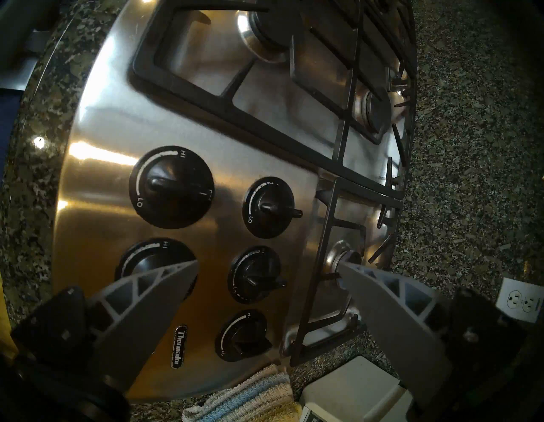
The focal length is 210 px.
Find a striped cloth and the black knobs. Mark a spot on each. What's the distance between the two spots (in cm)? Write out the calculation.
Striped cloth: at (241, 398), depth ≈ 21.2 cm
Black knobs: at (170, 187), depth ≈ 14.2 cm
Difference in the image plane ≈ 24.3 cm
Depth difference = 21.2 − 14.2 = 7.0 cm
Total distance = √(difference in the image plane² + depth difference²) = √(24.3² + 7.0²) = 25.3 cm
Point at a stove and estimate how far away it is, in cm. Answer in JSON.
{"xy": [117, 117], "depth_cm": 13.6}
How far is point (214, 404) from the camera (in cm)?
21.0
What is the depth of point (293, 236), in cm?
25.6
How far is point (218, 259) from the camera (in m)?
0.201
